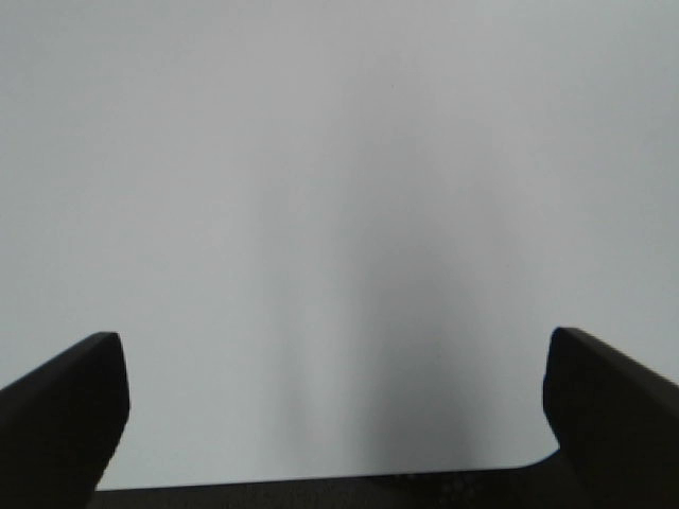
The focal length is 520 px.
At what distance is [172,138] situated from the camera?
0.356 m

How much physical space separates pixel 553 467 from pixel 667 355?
9.3 centimetres

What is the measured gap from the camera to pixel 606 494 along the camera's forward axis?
0.099m

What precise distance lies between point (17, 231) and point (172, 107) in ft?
0.420

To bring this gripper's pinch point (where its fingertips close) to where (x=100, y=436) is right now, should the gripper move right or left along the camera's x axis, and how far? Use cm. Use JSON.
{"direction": "left", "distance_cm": 4.8}

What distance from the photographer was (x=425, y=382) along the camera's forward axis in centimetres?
30.5

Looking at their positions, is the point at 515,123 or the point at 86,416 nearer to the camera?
the point at 86,416

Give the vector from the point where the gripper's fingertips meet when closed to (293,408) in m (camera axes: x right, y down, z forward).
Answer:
(-0.025, 0.071, 0.183)

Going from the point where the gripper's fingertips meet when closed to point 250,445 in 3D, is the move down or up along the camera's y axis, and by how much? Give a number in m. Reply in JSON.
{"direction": "down", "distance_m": 0.090}

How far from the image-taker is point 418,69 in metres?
0.363

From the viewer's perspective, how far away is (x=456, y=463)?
29.1 cm

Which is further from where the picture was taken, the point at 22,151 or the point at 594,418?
the point at 22,151

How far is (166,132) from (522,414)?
0.938 feet

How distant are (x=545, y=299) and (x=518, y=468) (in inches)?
3.79

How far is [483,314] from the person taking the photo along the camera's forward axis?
1.035 feet

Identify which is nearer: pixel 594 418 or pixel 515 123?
pixel 594 418

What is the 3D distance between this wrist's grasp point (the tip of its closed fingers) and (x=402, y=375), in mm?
197

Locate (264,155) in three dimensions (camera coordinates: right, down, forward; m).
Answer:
(-0.049, -0.051, 0.351)

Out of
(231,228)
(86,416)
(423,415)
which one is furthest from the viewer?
(231,228)

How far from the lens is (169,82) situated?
1.208ft

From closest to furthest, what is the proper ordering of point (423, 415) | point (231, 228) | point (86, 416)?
point (86, 416) → point (423, 415) → point (231, 228)

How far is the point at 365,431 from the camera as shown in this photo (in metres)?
0.298

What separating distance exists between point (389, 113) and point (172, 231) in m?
0.164

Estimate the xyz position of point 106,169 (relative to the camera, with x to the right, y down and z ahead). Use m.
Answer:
(-0.154, -0.042, 0.352)

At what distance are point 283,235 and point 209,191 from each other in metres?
0.059

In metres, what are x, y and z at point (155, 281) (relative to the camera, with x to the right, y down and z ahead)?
(-0.114, 0.031, 0.329)

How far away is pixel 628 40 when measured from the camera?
0.359 m
